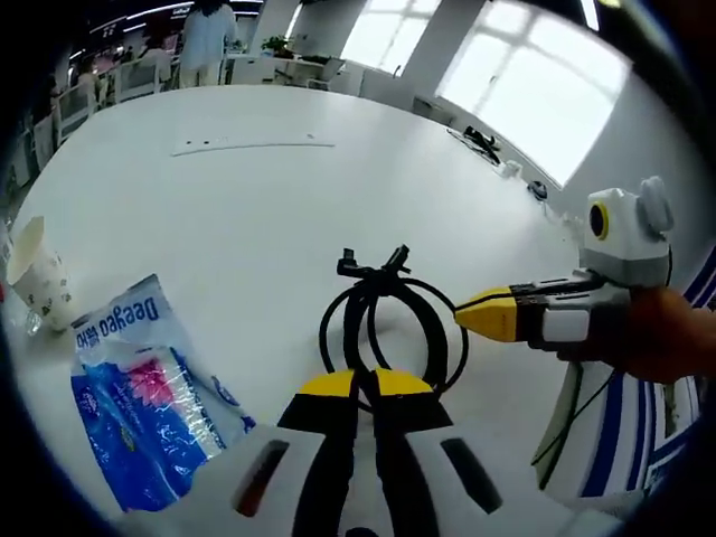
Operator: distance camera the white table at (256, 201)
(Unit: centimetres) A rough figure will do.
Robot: Depth: 23 centimetres.
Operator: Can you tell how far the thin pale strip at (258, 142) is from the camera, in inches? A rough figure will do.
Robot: 13 inches.
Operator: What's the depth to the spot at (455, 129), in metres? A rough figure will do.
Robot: I'd estimate 2.10 metres.
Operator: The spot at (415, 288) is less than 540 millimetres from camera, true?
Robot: yes
